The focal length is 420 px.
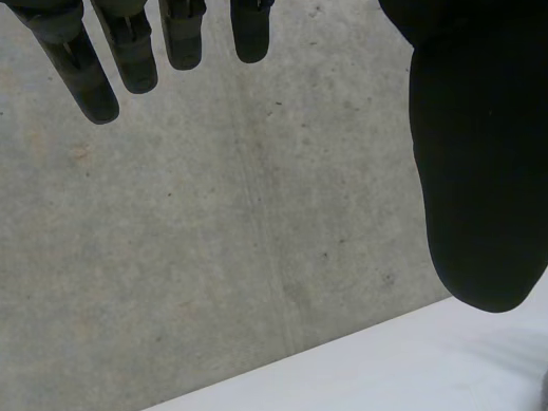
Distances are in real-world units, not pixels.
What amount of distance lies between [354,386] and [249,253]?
260 millimetres

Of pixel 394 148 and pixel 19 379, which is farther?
pixel 394 148

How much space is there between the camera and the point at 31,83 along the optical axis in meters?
0.592

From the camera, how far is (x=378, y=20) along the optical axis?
2.519 feet

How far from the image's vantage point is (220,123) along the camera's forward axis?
677mm

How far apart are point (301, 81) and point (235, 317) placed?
0.416 meters

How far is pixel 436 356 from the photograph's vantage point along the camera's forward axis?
60.8 cm

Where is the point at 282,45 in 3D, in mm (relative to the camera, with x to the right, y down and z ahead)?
(14, -270, 711)

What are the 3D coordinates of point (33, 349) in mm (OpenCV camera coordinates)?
(-354, 211, 590)

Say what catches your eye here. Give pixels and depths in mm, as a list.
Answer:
- concrete wall (193, 229): 663 mm

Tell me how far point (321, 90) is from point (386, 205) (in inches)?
9.47

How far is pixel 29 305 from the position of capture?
0.590 m

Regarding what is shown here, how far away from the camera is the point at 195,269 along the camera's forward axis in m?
0.663

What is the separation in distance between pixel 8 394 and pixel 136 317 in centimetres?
20.6

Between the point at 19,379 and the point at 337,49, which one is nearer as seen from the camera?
the point at 19,379

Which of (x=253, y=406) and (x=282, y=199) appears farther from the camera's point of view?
(x=282, y=199)

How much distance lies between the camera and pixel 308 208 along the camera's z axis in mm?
724

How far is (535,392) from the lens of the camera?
0.485 m
